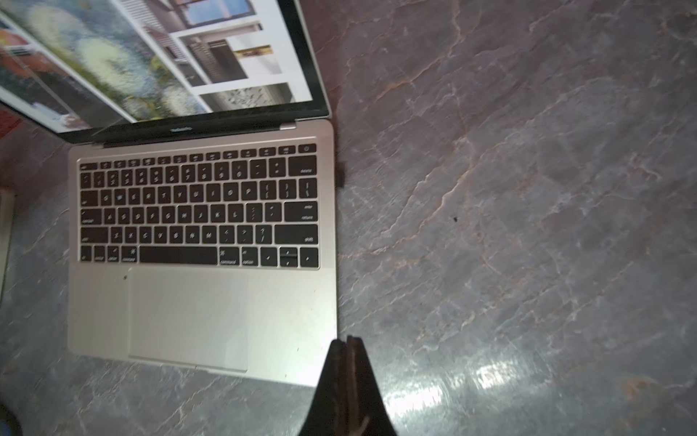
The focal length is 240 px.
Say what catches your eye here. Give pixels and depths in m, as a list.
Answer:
- tiny dark wireless mouse receiver [340,175]: 0.216 m

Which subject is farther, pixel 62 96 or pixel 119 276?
pixel 119 276

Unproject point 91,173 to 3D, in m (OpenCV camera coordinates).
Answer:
(-0.276, -0.040, 0.266)

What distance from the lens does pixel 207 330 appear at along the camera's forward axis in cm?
23.2

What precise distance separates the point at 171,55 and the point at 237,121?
0.204 ft

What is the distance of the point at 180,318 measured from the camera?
23.9cm

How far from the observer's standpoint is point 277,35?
0.15 m

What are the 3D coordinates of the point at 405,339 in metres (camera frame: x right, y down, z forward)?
(0.050, 0.097, 0.202)

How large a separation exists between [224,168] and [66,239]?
0.23 metres

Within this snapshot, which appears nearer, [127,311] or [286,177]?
[286,177]

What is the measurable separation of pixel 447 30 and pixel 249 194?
8.37 inches

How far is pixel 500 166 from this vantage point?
0.622 ft

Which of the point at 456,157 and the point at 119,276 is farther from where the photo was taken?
the point at 119,276

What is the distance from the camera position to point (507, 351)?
18.6 centimetres

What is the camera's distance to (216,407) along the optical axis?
0.24m

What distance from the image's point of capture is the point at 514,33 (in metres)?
0.19

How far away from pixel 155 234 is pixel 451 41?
320mm

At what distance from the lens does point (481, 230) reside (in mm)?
192
